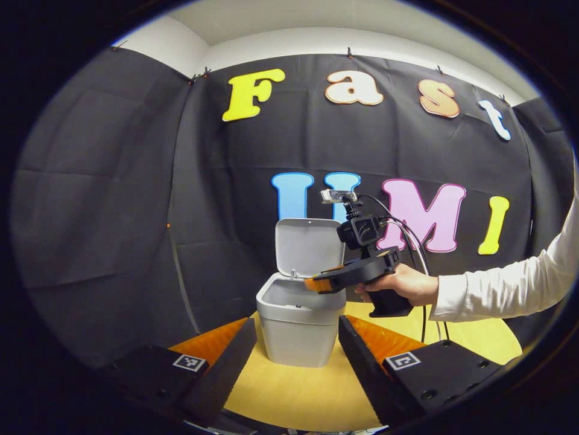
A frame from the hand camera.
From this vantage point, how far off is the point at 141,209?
61.5 centimetres.

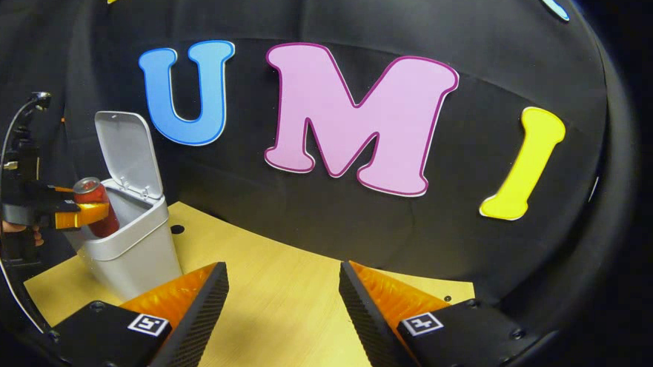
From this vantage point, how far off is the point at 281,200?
60.1 centimetres.

